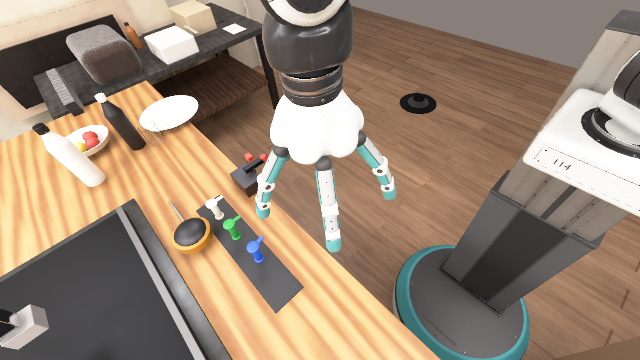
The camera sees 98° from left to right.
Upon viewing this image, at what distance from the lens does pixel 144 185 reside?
1.086 m

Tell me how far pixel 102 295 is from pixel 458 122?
265.7 centimetres

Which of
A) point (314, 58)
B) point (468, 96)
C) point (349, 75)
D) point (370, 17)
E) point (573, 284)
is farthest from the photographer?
point (370, 17)

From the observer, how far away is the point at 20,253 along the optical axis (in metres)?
0.932

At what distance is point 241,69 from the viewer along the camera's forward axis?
8.999 feet

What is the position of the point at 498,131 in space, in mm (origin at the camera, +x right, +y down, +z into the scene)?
(1523, -414, 2384)

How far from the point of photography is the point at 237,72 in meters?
2.711

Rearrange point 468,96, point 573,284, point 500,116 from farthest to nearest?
point 468,96, point 500,116, point 573,284

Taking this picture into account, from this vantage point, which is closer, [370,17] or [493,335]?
[493,335]

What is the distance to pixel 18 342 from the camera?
0.580 meters

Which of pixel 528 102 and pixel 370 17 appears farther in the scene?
pixel 370 17

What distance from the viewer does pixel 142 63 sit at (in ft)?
6.466

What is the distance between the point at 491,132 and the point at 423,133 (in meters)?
0.561

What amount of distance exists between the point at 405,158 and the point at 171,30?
1.994 metres

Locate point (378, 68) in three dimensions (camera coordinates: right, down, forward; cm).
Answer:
(66.9, -127.6, 319.6)

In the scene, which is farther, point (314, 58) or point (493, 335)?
point (493, 335)

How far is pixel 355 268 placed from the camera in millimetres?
1718

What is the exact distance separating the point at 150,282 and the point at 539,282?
1.269 meters

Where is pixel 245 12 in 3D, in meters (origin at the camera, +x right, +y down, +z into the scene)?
(-0.806, -1.811, 3.020)

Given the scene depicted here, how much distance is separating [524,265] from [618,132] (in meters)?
0.655

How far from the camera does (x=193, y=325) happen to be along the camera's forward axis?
0.732 metres

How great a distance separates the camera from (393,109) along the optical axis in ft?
8.832

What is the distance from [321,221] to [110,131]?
4.247ft
